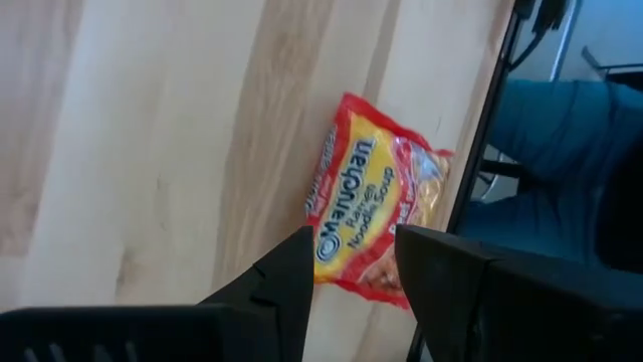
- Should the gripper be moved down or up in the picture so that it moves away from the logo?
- up
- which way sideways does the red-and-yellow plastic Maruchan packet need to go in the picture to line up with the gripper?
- left
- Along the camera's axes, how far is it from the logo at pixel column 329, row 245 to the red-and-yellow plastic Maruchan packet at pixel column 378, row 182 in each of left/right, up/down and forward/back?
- 3.6 centimetres right, then 4.5 centimetres up, then 0.2 centimetres forward
